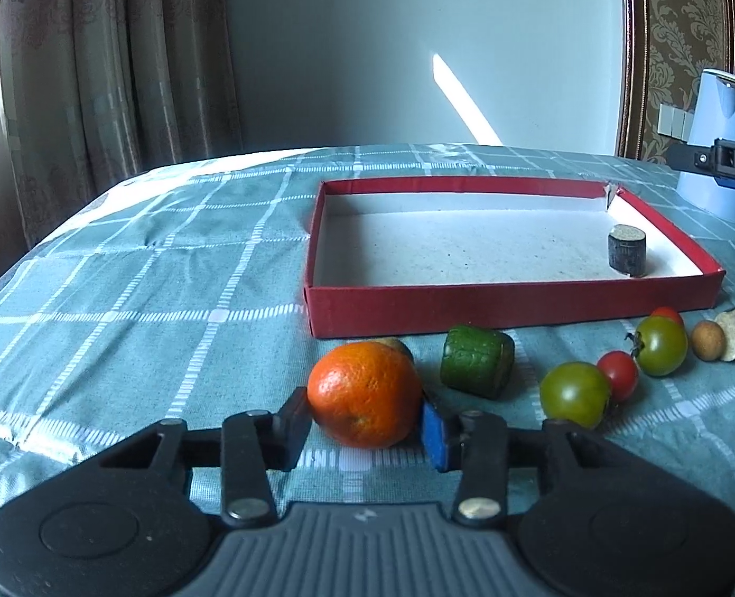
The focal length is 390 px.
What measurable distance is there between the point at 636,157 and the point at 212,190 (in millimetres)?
1080

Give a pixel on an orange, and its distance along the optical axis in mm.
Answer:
(364, 395), 131 mm

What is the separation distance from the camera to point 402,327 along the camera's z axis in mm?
214

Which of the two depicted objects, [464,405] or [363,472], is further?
[464,405]

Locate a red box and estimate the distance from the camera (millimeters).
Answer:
(509, 304), 207 millimeters

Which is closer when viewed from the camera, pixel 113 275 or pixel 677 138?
pixel 113 275

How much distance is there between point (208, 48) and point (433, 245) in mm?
1193

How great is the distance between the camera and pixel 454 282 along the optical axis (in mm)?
261

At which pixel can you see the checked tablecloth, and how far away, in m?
[139,283], 0.277 m

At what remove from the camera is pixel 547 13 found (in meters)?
0.806

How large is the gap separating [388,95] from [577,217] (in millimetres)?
911

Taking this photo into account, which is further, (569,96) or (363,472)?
(569,96)

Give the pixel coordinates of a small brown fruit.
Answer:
(708, 339)

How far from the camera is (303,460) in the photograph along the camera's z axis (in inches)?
5.99

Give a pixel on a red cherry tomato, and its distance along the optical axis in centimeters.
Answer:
(620, 374), 15.8 centimeters

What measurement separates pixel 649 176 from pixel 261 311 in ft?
2.253

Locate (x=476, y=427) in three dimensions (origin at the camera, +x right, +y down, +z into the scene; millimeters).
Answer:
(27, 32, 92)

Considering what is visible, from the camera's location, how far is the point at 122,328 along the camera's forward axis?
8.95 inches

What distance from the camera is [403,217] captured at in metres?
0.354

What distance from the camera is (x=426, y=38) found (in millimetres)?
956

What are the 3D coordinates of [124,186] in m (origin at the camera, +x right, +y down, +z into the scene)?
(-0.393, -0.182, 0.533)

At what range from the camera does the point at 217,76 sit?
3.559 ft
